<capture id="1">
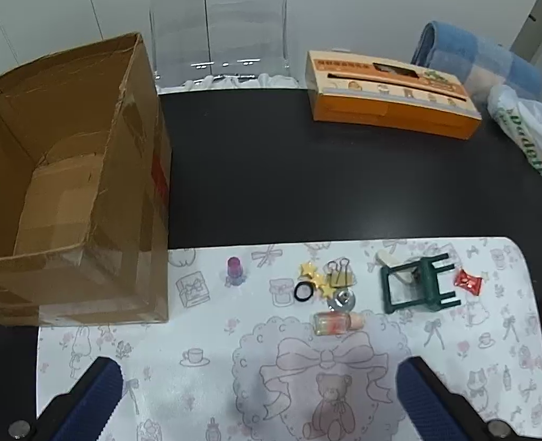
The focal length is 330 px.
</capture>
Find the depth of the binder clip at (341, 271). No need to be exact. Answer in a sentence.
It's 42 centimetres away.
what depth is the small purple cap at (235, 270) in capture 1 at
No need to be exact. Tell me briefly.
Estimated at 37 centimetres.
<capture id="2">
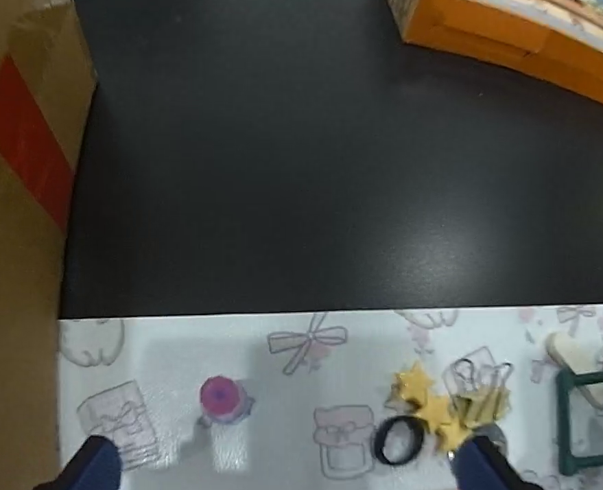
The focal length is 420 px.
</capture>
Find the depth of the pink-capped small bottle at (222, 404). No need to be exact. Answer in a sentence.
The camera is 15 centimetres from the pink-capped small bottle at (222, 404).
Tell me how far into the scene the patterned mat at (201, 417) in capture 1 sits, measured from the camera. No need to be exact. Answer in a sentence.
It's 33 centimetres away.
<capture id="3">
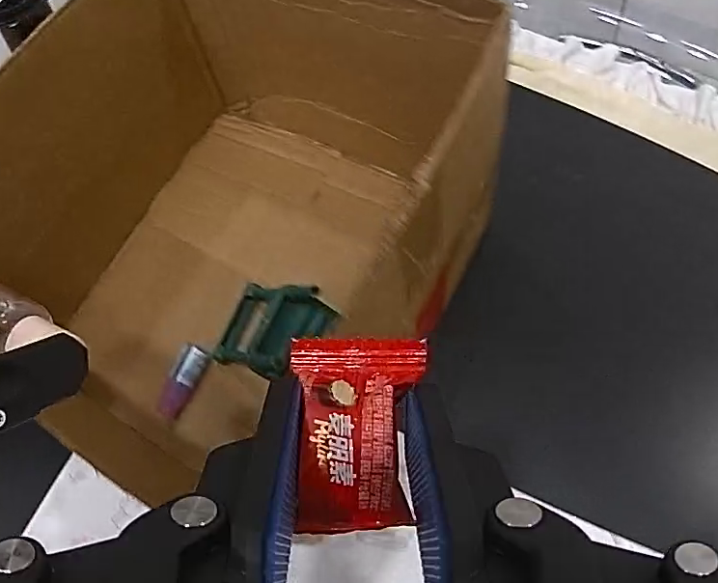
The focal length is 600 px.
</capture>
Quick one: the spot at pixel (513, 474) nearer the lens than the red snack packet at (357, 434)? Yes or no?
no
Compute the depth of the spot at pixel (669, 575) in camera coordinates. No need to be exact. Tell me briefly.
Estimated at 6 centimetres.
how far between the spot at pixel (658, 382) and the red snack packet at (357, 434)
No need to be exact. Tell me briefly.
approx 37 centimetres
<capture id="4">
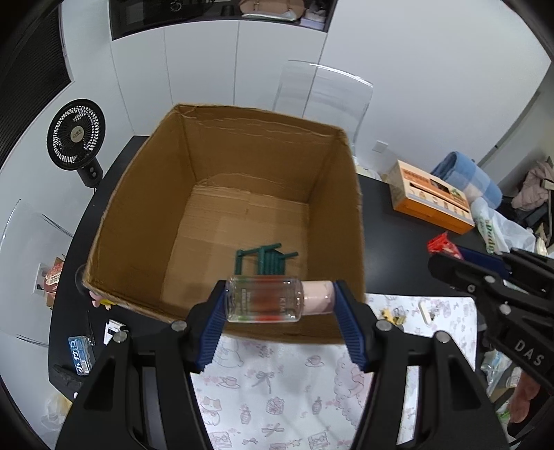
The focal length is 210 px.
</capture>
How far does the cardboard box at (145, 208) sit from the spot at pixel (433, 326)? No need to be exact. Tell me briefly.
66 centimetres or so.
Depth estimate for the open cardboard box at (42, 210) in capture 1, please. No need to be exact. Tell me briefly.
Somewhere near 43 centimetres.
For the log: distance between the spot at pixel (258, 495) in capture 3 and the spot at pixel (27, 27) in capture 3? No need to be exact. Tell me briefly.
Around 96 centimetres.
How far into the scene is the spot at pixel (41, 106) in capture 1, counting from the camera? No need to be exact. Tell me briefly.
Somewhere near 38 centimetres.
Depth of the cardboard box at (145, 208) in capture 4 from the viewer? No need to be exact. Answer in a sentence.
It's 26 centimetres away.
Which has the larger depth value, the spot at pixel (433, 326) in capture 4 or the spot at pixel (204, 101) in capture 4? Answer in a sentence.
The spot at pixel (204, 101) in capture 4 is more distant.
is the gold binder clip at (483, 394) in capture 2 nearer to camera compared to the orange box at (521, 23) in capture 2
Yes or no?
yes
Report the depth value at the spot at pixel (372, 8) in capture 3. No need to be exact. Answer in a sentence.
I'd estimate 34 centimetres.
